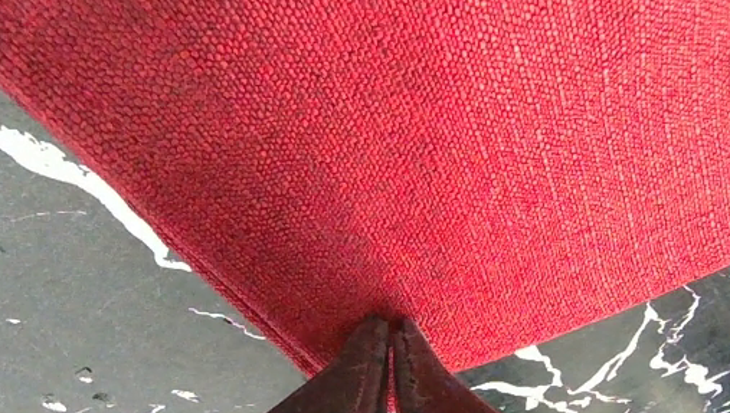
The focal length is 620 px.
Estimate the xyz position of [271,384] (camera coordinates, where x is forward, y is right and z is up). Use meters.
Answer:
(0.156, -0.023, -0.045)

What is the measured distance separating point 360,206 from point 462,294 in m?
0.038

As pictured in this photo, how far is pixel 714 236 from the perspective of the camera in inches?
5.63

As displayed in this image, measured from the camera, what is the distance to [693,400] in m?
0.228

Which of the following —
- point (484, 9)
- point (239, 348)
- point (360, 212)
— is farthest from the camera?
point (239, 348)

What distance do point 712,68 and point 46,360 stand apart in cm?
14.5

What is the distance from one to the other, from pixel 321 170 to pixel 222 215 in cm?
1.9

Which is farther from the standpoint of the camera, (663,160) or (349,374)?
(663,160)

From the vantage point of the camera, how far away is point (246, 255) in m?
0.119

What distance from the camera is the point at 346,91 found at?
10.2 centimetres

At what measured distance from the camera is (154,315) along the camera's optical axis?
13.0 cm

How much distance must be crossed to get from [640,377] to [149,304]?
161 millimetres

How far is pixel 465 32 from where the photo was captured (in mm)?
99

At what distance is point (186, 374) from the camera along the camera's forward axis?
0.477 ft

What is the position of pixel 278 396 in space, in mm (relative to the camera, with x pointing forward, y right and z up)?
(160, -22, -49)

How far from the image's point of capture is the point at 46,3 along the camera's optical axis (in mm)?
83

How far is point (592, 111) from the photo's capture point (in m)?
0.114

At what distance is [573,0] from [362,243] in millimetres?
58

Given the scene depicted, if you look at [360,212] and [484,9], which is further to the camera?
[360,212]

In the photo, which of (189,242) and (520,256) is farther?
(520,256)

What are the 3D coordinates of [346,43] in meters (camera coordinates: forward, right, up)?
(0.096, -0.003, 0.024)

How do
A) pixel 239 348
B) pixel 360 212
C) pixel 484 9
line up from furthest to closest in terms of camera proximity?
1. pixel 239 348
2. pixel 360 212
3. pixel 484 9

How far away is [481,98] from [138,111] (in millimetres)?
55
